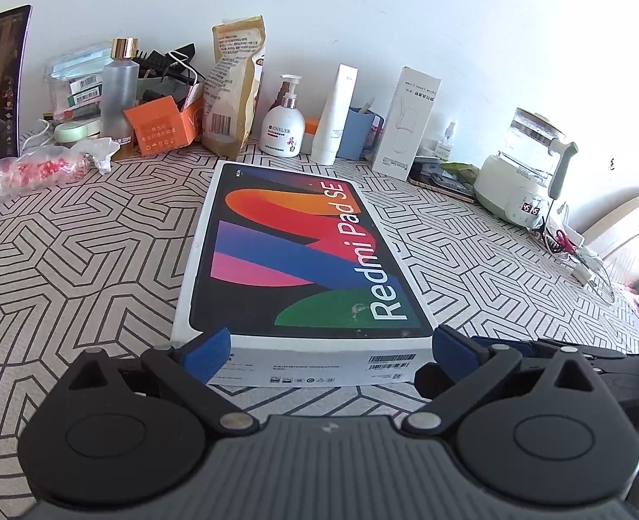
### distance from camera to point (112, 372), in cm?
Approximately 7.1 centimetres.

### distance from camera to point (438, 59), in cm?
Approximately 55.8 centimetres.

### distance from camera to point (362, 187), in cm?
Approximately 51.1 centimetres.

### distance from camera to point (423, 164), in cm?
Approximately 66.0 centimetres.

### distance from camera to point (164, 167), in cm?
Approximately 40.3 centimetres.

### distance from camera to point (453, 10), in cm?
Approximately 48.5 centimetres.

